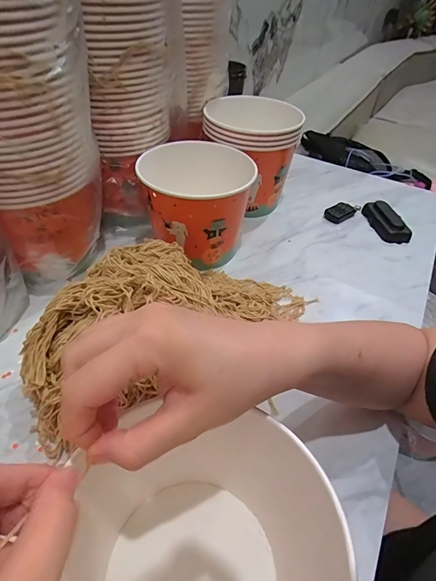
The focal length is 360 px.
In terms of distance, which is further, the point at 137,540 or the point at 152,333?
the point at 137,540

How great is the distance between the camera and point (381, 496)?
1.078ft

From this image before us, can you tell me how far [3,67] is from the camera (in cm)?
30.8

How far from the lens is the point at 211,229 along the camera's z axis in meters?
0.473

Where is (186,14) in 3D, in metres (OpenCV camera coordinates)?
(-0.045, -0.398, 0.512)

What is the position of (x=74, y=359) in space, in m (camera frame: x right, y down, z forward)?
(-0.080, 0.038, 0.198)

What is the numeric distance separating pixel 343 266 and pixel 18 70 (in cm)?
47.1

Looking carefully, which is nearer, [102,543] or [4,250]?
[102,543]

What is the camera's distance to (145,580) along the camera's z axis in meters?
0.264

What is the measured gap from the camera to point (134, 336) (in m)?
0.179

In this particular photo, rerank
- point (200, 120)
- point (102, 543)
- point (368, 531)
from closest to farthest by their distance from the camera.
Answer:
1. point (102, 543)
2. point (368, 531)
3. point (200, 120)

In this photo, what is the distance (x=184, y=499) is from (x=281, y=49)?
1316mm

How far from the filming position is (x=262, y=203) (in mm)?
624

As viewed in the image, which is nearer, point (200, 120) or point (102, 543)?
point (102, 543)

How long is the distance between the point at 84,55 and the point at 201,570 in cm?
47.3

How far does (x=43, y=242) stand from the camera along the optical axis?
44.1cm

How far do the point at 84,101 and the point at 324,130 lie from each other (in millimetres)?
1892

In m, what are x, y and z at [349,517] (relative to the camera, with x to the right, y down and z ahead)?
(0.117, 0.202, 0.316)

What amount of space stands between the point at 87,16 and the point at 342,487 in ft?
1.800

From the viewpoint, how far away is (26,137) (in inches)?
14.00

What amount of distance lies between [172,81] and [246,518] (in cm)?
51.8

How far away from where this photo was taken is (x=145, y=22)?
1.365ft

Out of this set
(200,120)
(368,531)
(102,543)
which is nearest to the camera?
(102,543)
